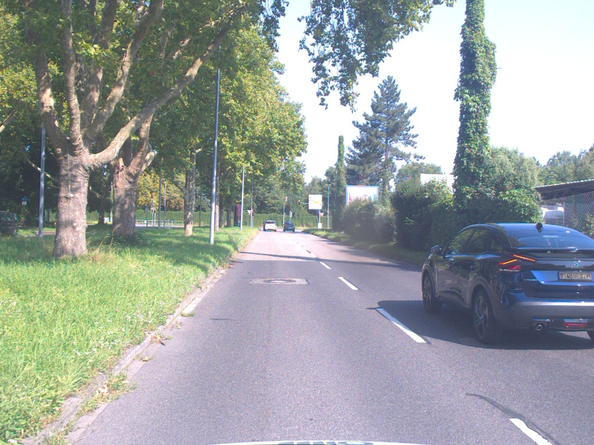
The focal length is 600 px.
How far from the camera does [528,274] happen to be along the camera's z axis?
690 centimetres

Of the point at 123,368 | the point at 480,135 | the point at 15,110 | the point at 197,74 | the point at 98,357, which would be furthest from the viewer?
the point at 15,110

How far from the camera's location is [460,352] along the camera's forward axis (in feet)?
23.5

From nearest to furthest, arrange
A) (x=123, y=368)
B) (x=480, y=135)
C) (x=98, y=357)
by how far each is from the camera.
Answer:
(x=98, y=357) < (x=123, y=368) < (x=480, y=135)

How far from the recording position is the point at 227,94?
94.2ft

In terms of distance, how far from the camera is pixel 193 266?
1522cm

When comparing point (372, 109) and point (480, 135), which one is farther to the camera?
point (372, 109)

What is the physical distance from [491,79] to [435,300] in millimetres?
11390

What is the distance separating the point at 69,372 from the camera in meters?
4.92

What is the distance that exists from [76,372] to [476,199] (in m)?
15.7

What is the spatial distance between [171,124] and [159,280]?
15.8m

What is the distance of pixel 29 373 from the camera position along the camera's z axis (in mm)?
4476

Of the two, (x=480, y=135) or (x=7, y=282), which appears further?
(x=480, y=135)

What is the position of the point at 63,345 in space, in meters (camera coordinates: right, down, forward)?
(-2.20, 1.11, 5.64)

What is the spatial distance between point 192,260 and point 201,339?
8.44 m

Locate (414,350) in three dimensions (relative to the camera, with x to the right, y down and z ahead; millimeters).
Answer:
(1407, 1473, 7217)

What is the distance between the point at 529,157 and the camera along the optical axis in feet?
240

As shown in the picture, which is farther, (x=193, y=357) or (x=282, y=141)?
(x=282, y=141)

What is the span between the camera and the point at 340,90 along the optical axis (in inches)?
890

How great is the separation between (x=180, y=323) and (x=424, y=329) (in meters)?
3.57

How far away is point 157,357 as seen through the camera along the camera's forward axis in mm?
6557

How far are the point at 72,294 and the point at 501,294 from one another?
5.40 meters

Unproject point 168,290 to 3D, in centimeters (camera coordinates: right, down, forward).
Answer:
(-217, 110, 1012)
